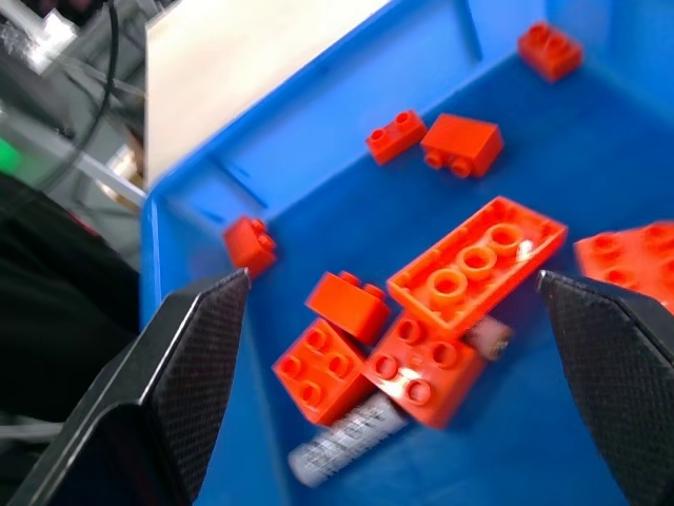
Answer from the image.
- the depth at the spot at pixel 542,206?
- ~175 millimeters
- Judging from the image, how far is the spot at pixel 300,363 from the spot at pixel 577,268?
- ~115 millimeters
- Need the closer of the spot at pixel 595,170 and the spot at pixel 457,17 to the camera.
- the spot at pixel 595,170
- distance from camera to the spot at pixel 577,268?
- ~156 millimeters
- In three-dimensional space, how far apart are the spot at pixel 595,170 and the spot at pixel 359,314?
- ~116 millimeters
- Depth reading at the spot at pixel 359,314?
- ~173 millimeters
